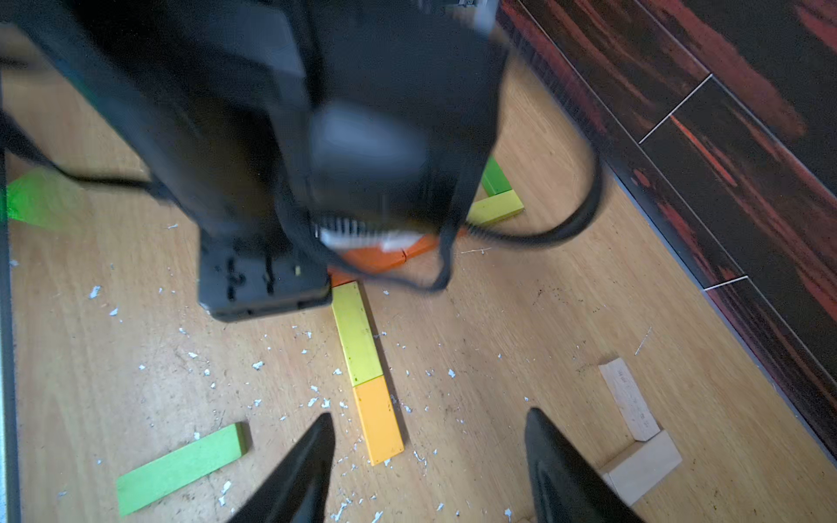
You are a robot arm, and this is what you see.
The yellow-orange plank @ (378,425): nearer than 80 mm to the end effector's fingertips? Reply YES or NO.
NO
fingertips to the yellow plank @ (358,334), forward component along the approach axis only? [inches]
Roughly 6.2 in ahead of the tips.
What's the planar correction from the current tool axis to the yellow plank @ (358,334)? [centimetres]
Move the gripper 6.3 cm to the left and 9.7 cm down.
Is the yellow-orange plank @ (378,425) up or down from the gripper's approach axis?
Go down.
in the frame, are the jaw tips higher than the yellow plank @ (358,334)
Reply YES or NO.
NO.
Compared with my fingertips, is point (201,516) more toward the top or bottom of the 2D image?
Point (201,516) is closer to the bottom edge than the fingertips.
